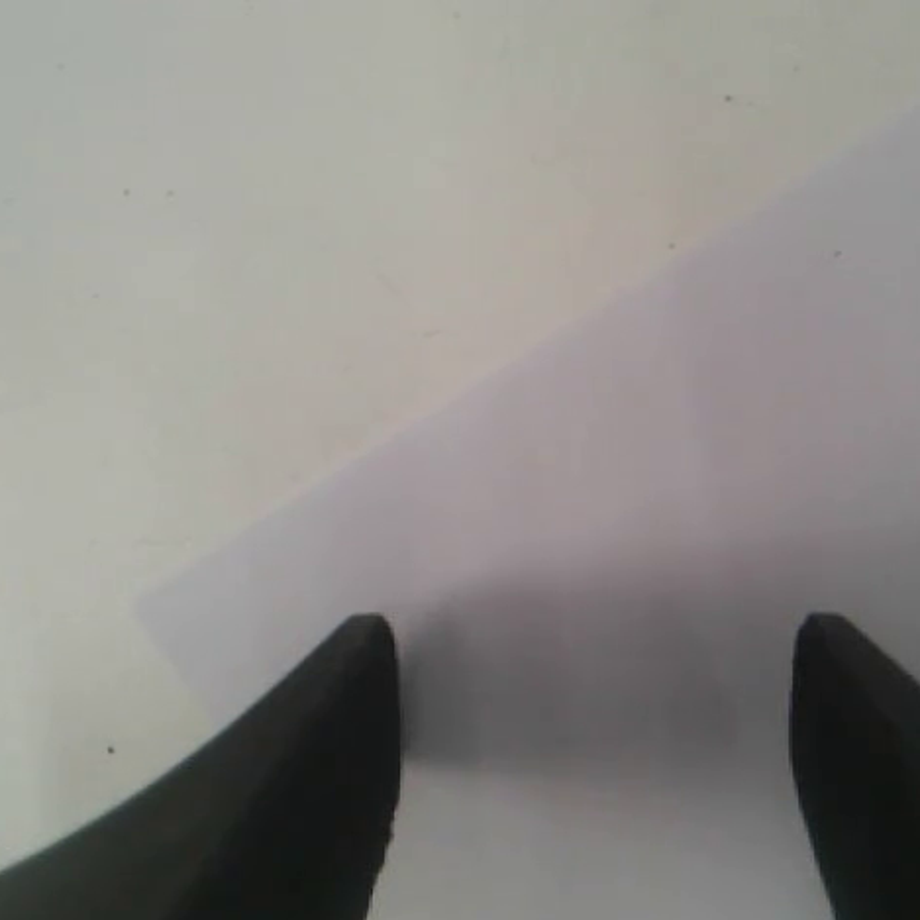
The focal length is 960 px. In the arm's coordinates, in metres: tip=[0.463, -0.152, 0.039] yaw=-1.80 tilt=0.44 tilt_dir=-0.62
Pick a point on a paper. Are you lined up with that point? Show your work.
Paper: at (842, 450)
Where the gripper would land: (579, 665)
Error right in the image ≈ 0.038 m
Error up in the image ≈ 0.029 m
Image right, in the arm's axes = (cos(yaw), sin(yaw)) = (cos(-1.80), sin(-1.80)) = (-0.227, -0.974)
Image up, in the arm's axes = (-sin(yaw), cos(yaw)) = (0.974, -0.227)
Move = error right × image right + error up × image up = 0.038 × (-0.227, -0.974) + 0.029 × (0.974, -0.227) = (0.020, -0.044) m
Goal = tip + move = (0.463, -0.152) + (0.020, -0.044) = (0.483, -0.196) m
Distance to move = √(0.020² + (-0.044)²) = 0.048 m
Lined up (within 0.02 m)? 0.048 ≥ 0.02, so no
